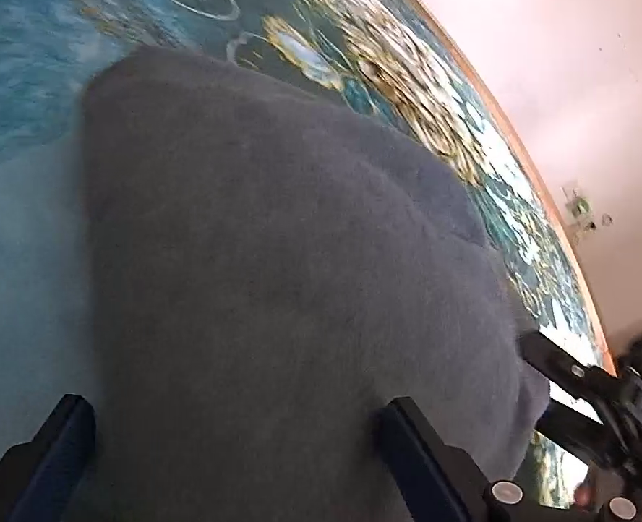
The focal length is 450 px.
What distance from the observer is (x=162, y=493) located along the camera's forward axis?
87 mm

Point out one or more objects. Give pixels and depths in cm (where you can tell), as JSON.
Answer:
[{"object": "pale wall", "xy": [587, 24]}, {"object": "folded grey garment", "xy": [262, 241], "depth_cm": 11.9}]

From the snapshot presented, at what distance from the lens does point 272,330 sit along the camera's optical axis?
10.9cm

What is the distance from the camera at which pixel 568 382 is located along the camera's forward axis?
20.7 cm

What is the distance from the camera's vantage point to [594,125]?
170.5cm

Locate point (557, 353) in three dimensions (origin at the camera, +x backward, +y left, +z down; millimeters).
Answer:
(-215, -133, 48)

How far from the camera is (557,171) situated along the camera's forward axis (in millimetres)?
1850

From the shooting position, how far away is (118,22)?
0.642 ft

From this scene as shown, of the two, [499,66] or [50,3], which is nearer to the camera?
[50,3]

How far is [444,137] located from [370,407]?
1.425 feet

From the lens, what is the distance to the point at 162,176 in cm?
12.0

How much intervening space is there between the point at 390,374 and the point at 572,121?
214.6 cm

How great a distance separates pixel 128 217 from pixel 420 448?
9.8 cm

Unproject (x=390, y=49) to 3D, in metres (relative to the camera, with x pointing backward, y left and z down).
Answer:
(-0.531, -0.102, -0.276)

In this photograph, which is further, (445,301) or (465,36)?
(465,36)

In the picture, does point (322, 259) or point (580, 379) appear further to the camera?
point (580, 379)

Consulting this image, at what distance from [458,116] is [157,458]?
62.6cm

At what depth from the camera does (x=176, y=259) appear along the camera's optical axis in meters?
0.110
